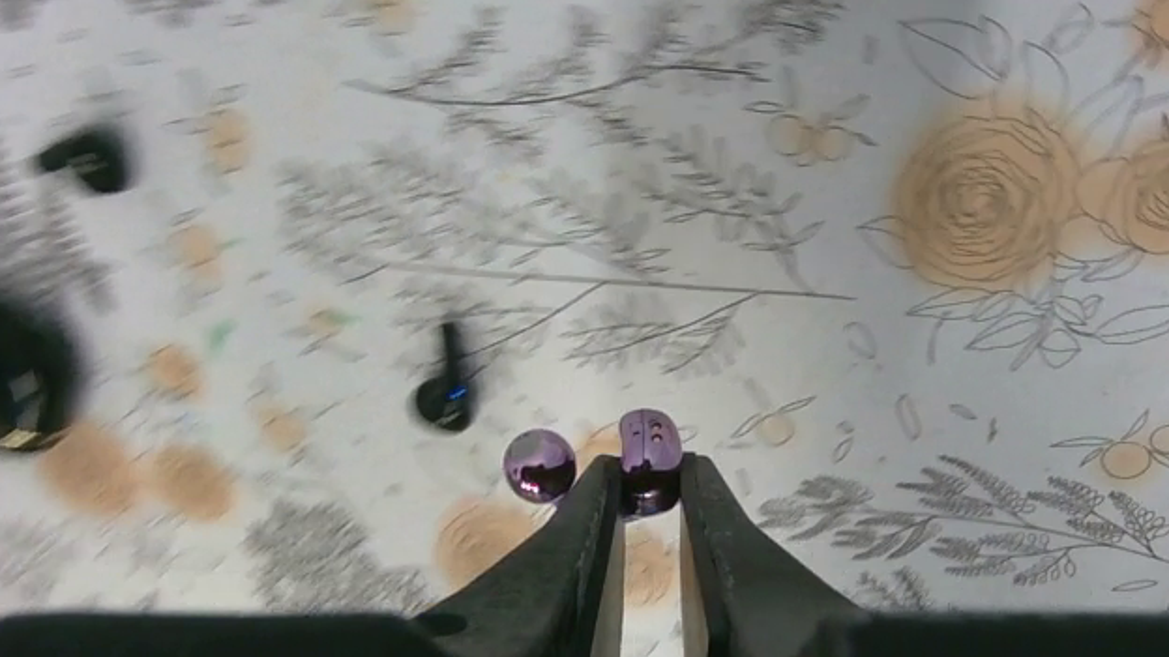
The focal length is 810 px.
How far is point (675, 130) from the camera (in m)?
0.196
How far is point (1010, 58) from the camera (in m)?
0.178
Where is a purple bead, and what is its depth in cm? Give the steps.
Pixel: (540, 457)
Edge pixels: (514, 491), (564, 441)
Size in the image = sqrt((564 - 514)^2 + (491 - 441)^2) = 71 px
Physical size: about 1.2 cm
Distance from the camera = focal length * physical size / size in the image = 810 * 1.2 / 71 = 13.7 cm
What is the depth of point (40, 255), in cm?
24.2
